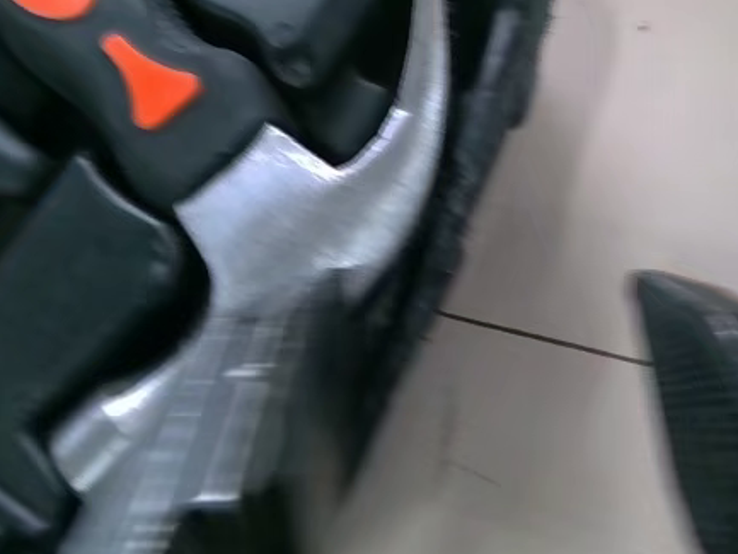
what depth is the spot at (711, 316) at
Use a full sentence. Answer: The camera depth at the spot at (711, 316) is 78 millimeters.
How far into the scene is the spot at (300, 242), counting from the camera? Use a full sentence. Answer: The spot at (300, 242) appears at a camera distance of 101 millimeters.
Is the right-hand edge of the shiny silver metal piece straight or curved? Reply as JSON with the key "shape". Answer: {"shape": "curved"}
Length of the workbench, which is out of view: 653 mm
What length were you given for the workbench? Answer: 653 mm
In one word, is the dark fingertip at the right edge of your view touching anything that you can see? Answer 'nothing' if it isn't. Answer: Nothing
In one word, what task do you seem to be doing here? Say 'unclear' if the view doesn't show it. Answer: Unclear
